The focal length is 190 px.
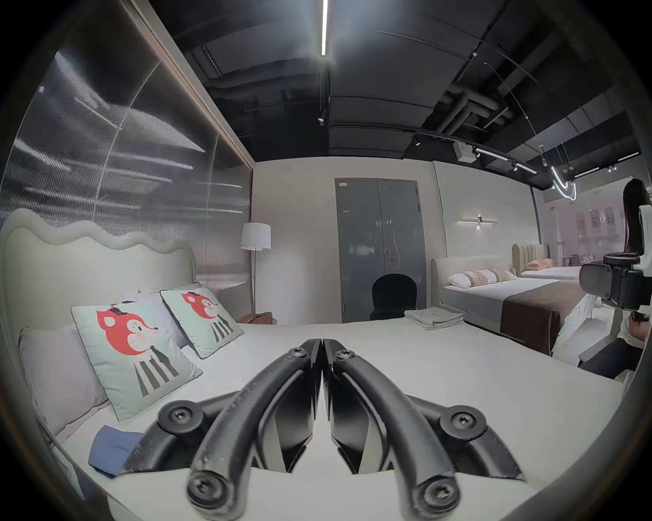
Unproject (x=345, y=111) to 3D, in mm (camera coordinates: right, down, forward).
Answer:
(233, -1836, 1914)

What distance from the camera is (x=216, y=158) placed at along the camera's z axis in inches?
70.06

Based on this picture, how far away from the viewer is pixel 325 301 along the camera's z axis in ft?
9.44

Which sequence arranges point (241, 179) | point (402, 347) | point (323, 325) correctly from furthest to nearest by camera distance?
point (241, 179) → point (323, 325) → point (402, 347)

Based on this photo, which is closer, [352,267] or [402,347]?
[402,347]

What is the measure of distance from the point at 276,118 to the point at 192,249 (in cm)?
300.3

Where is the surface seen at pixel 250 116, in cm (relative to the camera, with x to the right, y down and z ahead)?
(-142.1, -266.9, 275.8)

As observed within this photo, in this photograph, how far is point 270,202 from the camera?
2931 mm

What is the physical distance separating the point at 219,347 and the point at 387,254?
264.7cm

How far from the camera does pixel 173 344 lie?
0.54 meters

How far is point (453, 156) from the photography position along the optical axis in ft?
9.94

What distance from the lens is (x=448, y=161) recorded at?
3025 mm

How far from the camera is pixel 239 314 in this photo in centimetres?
231.1

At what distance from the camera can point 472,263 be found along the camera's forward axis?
2695 mm

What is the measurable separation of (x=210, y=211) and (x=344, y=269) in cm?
198.8

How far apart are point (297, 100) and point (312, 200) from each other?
6.105 ft

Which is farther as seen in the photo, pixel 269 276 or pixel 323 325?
pixel 269 276

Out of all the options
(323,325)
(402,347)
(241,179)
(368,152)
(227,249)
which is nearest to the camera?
(402,347)

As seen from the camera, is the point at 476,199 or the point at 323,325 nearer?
the point at 323,325

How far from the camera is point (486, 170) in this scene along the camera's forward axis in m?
3.07

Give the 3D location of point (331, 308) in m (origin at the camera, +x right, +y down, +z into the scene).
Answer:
(0.076, 0.741, 2.879)

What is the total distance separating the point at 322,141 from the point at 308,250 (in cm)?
194.7

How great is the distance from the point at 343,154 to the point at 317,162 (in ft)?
1.53
